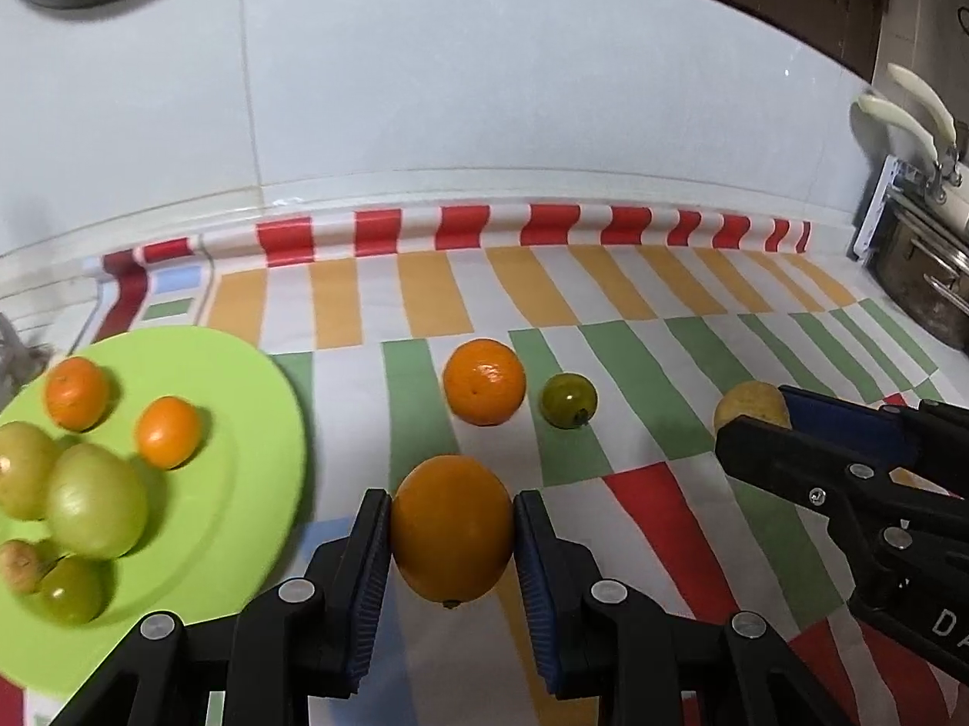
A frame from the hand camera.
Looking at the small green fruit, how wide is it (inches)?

1.2 inches.

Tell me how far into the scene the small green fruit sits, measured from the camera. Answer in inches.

8.8 inches.

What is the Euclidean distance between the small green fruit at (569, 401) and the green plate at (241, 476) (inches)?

6.2 inches.

